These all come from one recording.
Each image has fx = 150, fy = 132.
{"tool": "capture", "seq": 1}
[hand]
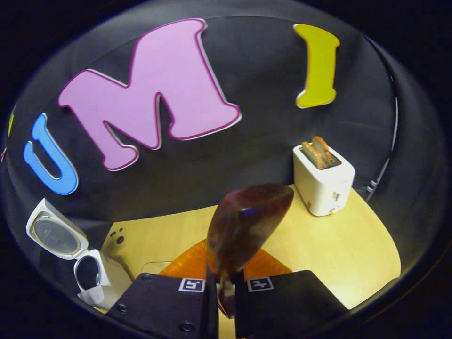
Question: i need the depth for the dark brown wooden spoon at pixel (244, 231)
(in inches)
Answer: 2.3

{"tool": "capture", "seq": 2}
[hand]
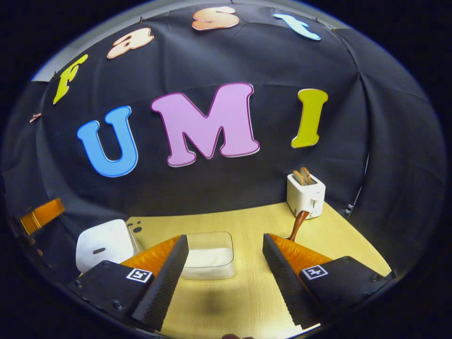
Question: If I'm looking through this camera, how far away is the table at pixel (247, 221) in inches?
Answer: 25.2

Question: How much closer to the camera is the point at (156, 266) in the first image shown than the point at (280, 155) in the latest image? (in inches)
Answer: 13.2

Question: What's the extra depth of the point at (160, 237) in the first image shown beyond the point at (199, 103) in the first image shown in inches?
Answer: 8.7

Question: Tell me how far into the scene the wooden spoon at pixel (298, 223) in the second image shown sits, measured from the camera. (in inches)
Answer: 14.1

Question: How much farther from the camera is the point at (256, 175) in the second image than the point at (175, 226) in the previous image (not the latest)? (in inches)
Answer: 5.1

